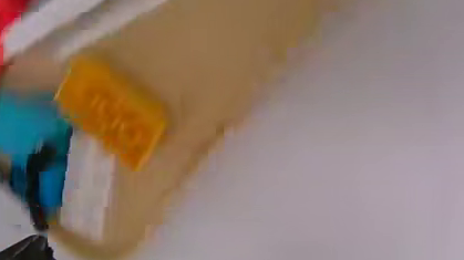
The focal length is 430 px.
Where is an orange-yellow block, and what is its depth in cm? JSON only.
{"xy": [112, 110], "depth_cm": 24.7}
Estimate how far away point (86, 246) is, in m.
0.292
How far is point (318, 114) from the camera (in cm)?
23.3
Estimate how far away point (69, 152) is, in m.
0.272
